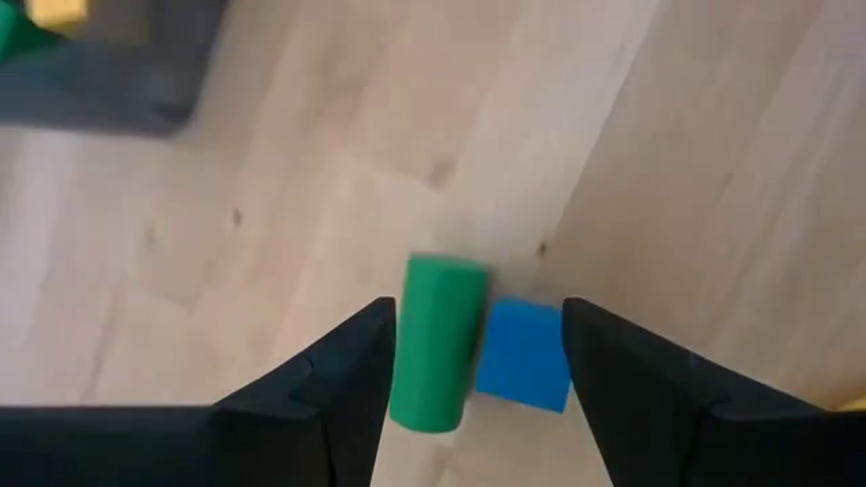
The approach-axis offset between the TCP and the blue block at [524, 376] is 22mm.
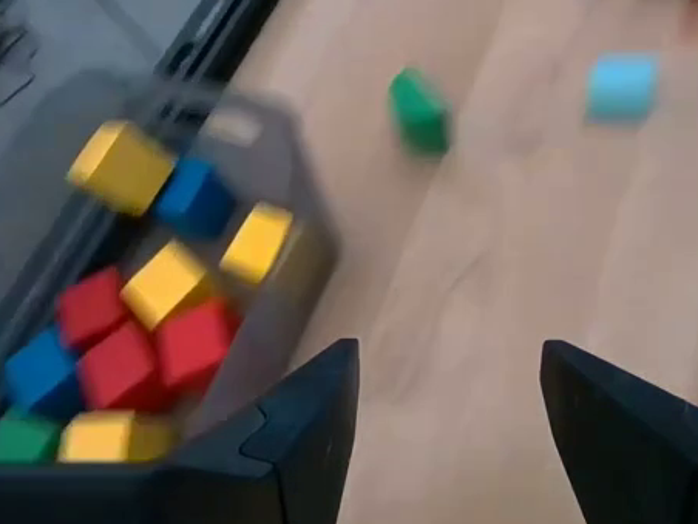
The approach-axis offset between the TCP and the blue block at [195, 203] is 159mm.
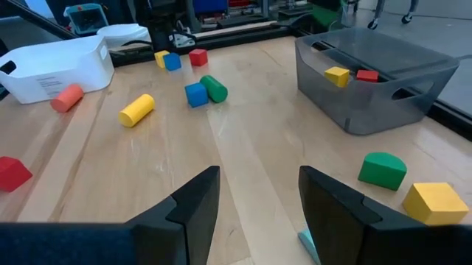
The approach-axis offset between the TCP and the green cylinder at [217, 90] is 315mm.
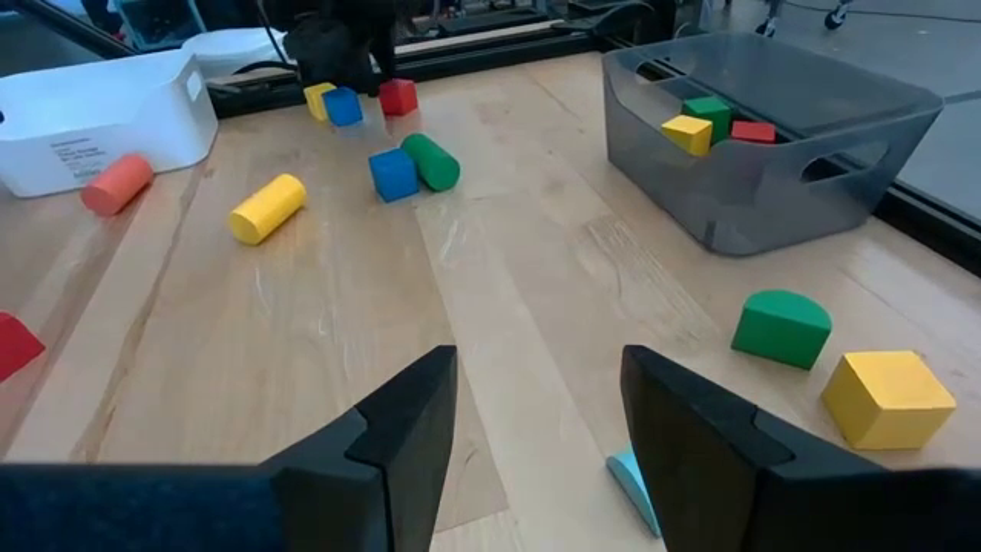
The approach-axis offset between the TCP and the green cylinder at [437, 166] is 315mm.
